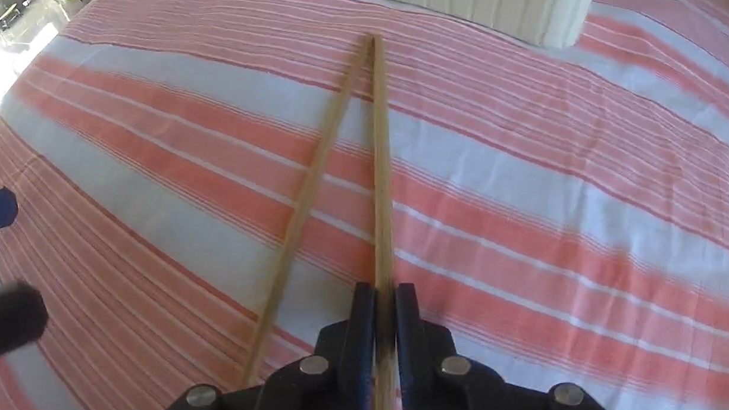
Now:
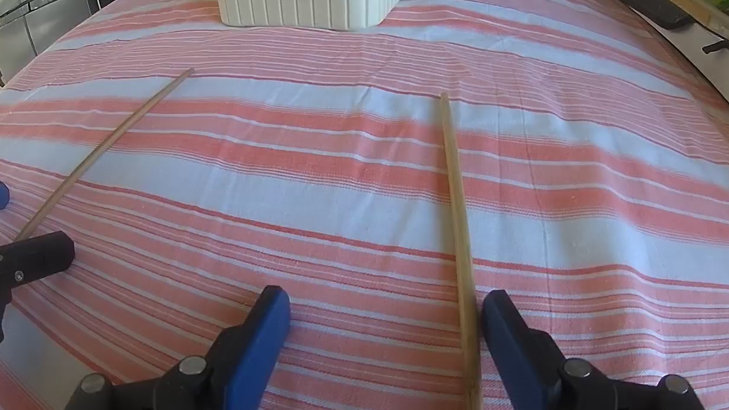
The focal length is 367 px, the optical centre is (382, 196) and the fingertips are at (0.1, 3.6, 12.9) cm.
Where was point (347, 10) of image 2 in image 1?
[546, 21]
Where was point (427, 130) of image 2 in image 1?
[644, 277]
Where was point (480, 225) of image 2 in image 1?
out of view
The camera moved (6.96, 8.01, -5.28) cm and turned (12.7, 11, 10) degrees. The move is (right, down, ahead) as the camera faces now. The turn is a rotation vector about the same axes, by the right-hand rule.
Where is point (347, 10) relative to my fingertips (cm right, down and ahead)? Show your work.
In image 1: (546, 21)
Lens distortion: noticeable, but triangulation still works here
With the camera's turn undone = (546, 21) rotated by (-12.7, -11, -10) degrees = (437, 103)
Shift in y = 103 - 10 = 93 px
Pixels from centre = 103 - 196 = -93 px
Depth = (focal length * move down - pixels from centre * move ahead) / shift = (367 * 8.01 - (-93) * (-5.28)) / 93 = (2939.67 - 491.04) / 93 = 2448.63 / 93 = 26.3 cm
Right of the camera: about -2.8 cm
Down from the camera: about -14.8 cm
Offset = (right, down, depth) - fingertips = (-2.8, -14.8, 26.3) - (0.1, 3.6, 12.9) = (-2.9, -18.4, 13.4) cm
Between the fingers? no
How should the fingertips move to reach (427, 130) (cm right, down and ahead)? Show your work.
In image 1: (644, 277)
Lens distortion: noticeable, but triangulation still works here
With the camera's turn undone = (644, 277) rotated by (-12.7, -11, -10) degrees = (577, 313)
Shift in y = 313 - 130 = 183 px
Pixels from centre = 313 - 196 = 117 px
Depth = (focal length * move down - pixels from centre * move ahead) / shift = (367 * 8.01 - 117 * (-5.28)) / 183 = (2939.67 - (-617.76)) / 183 = 3557.43 / 183 = 19.4 cm
Right of the camera = (x - centre x) * depth / focal length = (427 - 382) * 19.4 / 367 = 2.4 cm
Down from the camera = (y - centre y) * depth / focal length = (130 - 196) * 19.4 / 367 = -3.5 cm
Offset = (right, down, depth) - fingertips = (2.4, -3.5, 19.4) - (0.1, 3.6, 12.9) = (2.3, -7.1, 6.5) cm
Between the fingers? no
